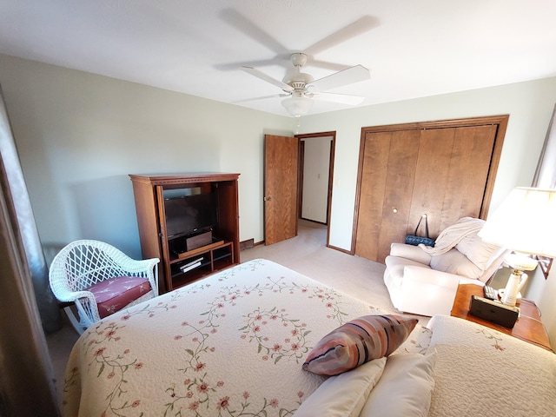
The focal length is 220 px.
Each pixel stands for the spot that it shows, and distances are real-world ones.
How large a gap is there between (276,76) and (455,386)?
234cm

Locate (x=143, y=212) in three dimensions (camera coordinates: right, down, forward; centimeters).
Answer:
(-140, 4, 229)

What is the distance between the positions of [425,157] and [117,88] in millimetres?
3534

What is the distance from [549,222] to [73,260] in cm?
339

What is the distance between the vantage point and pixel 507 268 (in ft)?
7.70

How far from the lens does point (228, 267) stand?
2.96m

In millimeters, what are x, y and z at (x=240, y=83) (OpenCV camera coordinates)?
(-390, -1287, 2264)

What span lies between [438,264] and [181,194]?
2.99 metres

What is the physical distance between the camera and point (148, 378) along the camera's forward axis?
91 centimetres

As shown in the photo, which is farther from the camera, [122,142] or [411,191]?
[411,191]

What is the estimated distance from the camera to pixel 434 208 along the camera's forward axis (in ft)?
9.04

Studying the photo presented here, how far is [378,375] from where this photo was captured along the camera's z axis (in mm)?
808

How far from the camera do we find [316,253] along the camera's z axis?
3656 millimetres

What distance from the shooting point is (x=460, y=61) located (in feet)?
5.57

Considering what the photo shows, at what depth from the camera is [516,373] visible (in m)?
0.83

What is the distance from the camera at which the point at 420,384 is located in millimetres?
727

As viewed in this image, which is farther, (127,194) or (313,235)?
(313,235)

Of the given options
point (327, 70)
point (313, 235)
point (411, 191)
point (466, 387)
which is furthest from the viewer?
point (313, 235)

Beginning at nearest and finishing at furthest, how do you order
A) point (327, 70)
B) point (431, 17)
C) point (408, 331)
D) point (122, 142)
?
1. point (408, 331)
2. point (431, 17)
3. point (327, 70)
4. point (122, 142)

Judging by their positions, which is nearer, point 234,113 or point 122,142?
point 122,142

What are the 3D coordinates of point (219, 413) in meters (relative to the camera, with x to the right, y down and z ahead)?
(-0.21, 0.74, 0.79)

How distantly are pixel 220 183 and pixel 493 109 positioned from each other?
316 cm

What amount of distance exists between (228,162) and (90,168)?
5.19ft
